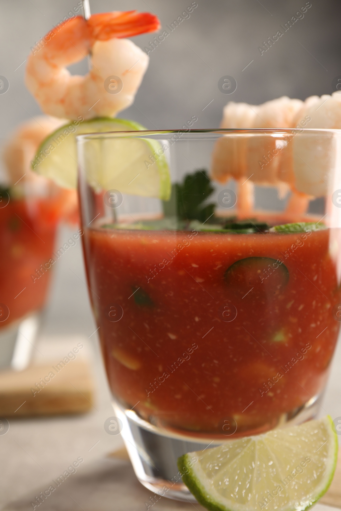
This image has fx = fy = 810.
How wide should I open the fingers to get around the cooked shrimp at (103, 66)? Somewhere near 36 mm.
